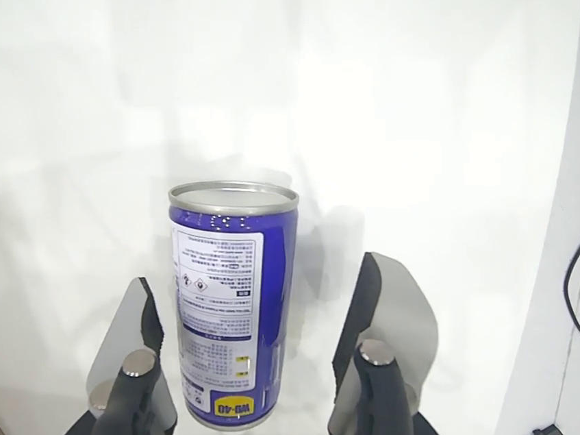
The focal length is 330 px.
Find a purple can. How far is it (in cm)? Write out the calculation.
Position in the image: (235, 232)
Edge pixels: (177, 305), (287, 305)
Apparent span = 287 - 177 = 110 px
True span: about 3.7 cm
Distance from the camera = focal length * true span / apparent span = 330 * 3.7 / 110 = 11.1 cm
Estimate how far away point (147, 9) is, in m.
0.114
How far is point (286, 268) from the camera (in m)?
0.110
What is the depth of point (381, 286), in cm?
9.3
